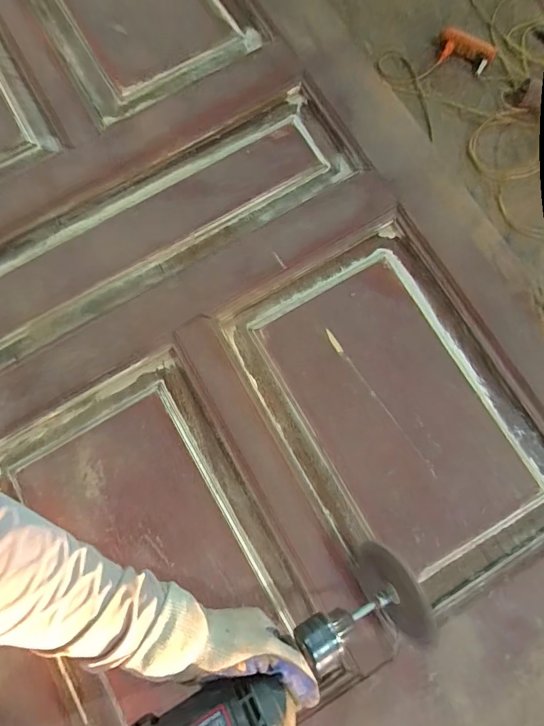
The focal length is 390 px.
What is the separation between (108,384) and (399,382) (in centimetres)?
37.5

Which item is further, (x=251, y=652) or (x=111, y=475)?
(x=111, y=475)

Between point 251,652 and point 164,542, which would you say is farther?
point 164,542

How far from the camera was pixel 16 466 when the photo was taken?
0.485 metres

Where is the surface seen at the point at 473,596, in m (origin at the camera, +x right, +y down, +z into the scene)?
(0.233, 0.270, 0.447)

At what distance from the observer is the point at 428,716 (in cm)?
42.9

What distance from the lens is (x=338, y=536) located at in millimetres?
465

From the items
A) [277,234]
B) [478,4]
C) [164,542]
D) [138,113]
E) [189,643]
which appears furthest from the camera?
[478,4]

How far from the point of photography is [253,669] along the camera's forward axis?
0.314 metres

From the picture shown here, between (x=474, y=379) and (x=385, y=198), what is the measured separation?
26.9 centimetres

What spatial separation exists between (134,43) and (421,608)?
883mm

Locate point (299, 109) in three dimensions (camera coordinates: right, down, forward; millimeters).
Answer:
(40, -375, 575)

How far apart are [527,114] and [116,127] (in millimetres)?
1393

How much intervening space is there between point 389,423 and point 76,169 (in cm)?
55.9

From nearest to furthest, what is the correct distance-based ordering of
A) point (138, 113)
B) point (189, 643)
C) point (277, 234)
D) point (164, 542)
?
point (189, 643) → point (164, 542) → point (277, 234) → point (138, 113)

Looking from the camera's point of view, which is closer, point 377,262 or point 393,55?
point 377,262

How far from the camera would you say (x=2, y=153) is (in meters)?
0.556

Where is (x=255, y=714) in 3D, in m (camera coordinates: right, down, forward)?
(-0.013, 0.272, 0.300)

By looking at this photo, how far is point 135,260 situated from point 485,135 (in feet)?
4.541

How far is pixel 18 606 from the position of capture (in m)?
0.259

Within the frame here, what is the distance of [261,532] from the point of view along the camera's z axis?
470 mm

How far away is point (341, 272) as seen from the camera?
20.79 inches

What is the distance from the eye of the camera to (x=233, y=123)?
0.568 m
